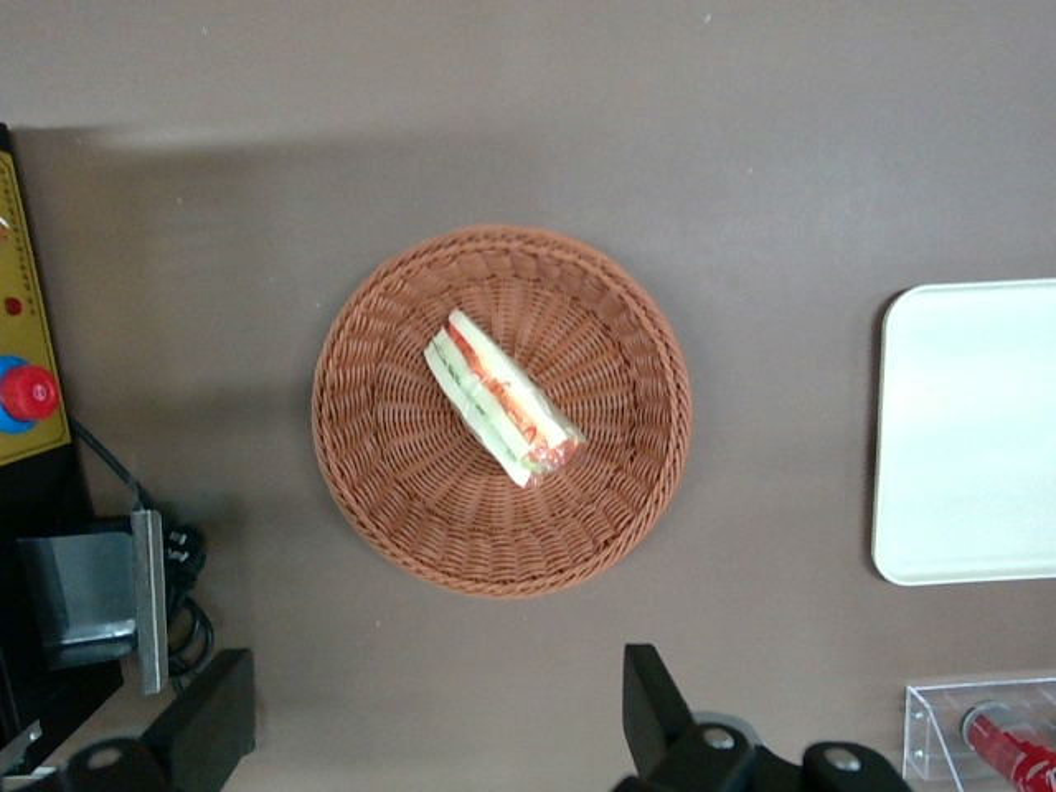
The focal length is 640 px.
(1) What is the 3D position of the sandwich relative to the camera, given as x, y, z in centimeters with axes x right, y down, z forward?
Solution: (-2.1, -0.2, 45.2)
